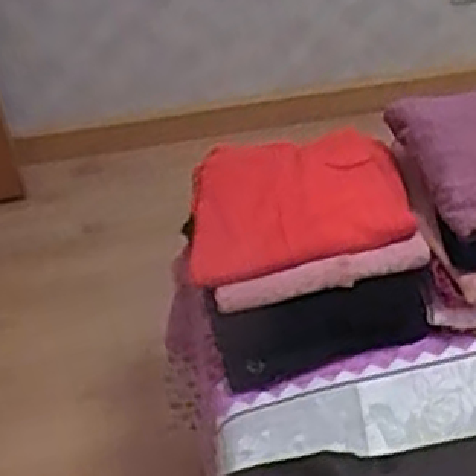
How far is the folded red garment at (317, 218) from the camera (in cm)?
108.1
